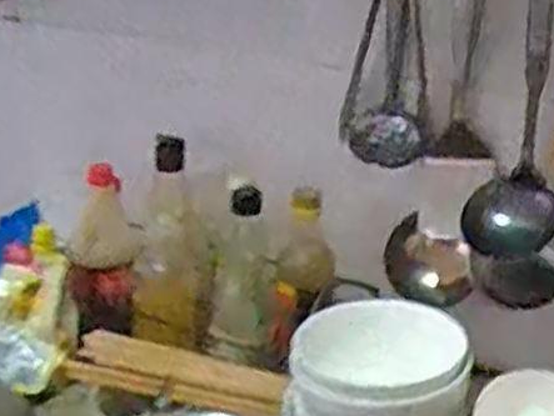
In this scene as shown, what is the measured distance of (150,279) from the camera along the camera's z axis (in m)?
1.062

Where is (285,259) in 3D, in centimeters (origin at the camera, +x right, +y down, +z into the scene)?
(1.0, 5.6, 100.1)

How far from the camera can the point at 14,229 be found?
112.1 cm

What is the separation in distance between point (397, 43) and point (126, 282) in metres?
0.410

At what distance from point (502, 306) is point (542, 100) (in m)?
0.205

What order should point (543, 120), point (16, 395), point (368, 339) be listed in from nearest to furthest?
point (368, 339) < point (543, 120) < point (16, 395)

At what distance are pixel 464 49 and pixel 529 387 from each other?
0.338 meters

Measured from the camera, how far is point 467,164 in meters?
0.915

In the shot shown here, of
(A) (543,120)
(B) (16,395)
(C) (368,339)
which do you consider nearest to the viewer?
(C) (368,339)

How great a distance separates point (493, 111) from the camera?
0.897m

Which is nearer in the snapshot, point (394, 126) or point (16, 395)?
point (394, 126)

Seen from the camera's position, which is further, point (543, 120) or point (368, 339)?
point (543, 120)

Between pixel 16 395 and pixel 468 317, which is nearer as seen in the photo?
pixel 468 317

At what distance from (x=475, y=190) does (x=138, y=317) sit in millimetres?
416

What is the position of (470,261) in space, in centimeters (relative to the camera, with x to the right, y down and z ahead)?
(19.5, 5.4, 91.9)

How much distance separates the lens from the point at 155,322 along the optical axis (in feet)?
3.528

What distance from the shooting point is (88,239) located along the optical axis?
111.4cm

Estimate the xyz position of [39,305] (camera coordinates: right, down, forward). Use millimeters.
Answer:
(-267, 110, 1051)

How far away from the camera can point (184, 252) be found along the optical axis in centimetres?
105.6

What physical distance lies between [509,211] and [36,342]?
1.774 ft

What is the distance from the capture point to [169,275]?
1.063 m

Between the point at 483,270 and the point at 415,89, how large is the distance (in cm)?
19.5

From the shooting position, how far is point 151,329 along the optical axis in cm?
107.6
